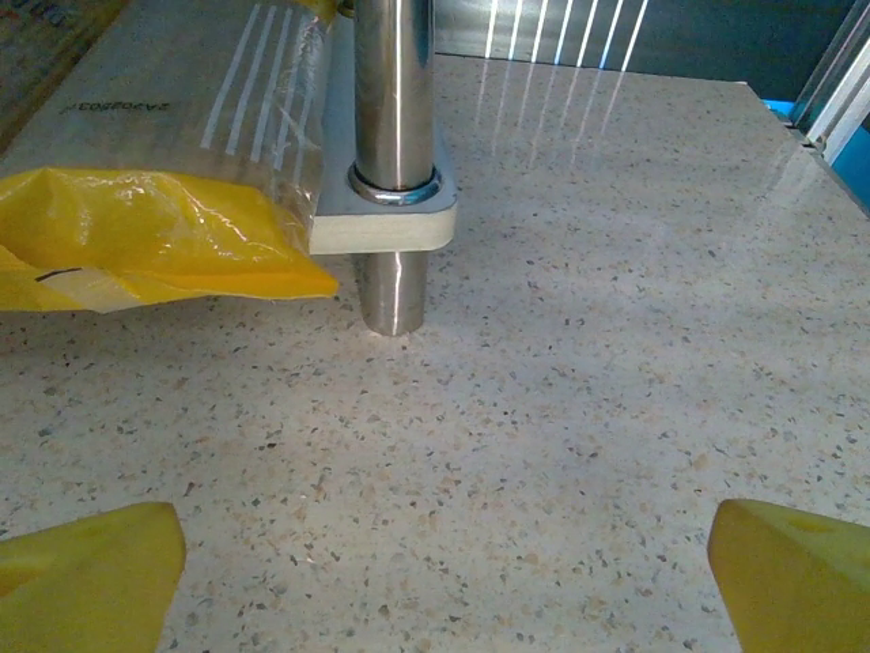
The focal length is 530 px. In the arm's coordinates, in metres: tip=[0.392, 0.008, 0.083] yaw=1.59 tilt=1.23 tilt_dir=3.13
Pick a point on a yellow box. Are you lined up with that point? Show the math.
Yellow box: pixel (148, 231)
Spot straight below the gripper: (418, 640)
Error right in the picture: about -0.066 m
Error up in the picture: about 0.055 m
Picture right, in the arm's axes = (cos(yaw), sin(yaw)) = (cos(1.59), sin(1.59)) = (-0.019, 1.000)
Picture up, in the arm's axes = (-sin(yaw), cos(yaw)) = (-1.000, -0.019)
Move = error right * picture right + error up * picture up = -0.066 * (-0.019, 1.000) + 0.055 * (-1.000, -0.019) = (-0.054, -0.067) m
Goal = tip + move = (0.392, 0.008) + (-0.054, -0.067) = (0.338, -0.059) m
Distance to move = sqrt((-0.054)^2 + (-0.067)^2) = 0.086 m
Lined up (within 0.02 m)? 0.086 >= 0.02, so no
